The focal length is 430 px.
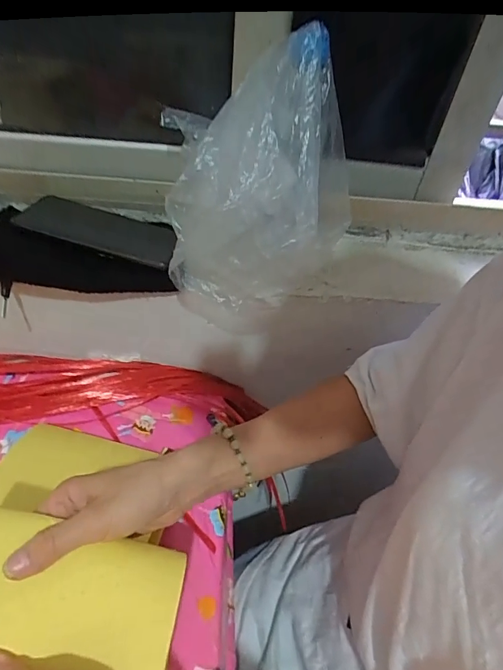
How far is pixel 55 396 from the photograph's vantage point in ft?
1.579

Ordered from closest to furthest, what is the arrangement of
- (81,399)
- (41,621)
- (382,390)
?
1. (41,621)
2. (382,390)
3. (81,399)

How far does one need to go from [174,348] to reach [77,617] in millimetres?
302

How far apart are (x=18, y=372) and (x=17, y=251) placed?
0.163 metres

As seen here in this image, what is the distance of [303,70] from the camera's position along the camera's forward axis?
0.319 metres

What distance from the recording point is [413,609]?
265 millimetres

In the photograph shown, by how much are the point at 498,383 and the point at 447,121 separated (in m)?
0.347

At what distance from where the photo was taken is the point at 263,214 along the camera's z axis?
1.143 ft

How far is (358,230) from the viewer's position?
0.517 meters

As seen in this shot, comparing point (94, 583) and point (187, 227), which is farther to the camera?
point (187, 227)

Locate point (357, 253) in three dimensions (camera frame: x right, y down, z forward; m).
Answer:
(0.130, -0.099, 0.527)

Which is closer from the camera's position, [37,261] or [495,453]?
[495,453]

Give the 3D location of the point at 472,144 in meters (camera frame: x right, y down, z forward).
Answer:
(0.250, -0.216, 0.488)

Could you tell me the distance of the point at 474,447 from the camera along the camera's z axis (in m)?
0.247

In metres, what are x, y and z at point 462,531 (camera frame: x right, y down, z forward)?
(0.112, 0.105, 0.229)

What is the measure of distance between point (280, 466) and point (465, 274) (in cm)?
33.3

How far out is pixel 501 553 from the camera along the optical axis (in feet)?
0.672

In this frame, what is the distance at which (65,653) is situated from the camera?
25.5cm

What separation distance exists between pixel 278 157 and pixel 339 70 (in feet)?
0.344

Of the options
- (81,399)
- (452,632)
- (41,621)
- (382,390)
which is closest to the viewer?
(452,632)

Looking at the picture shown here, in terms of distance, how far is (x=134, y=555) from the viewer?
295mm

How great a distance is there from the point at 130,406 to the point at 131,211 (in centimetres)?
22.7

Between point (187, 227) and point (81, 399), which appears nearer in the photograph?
point (187, 227)
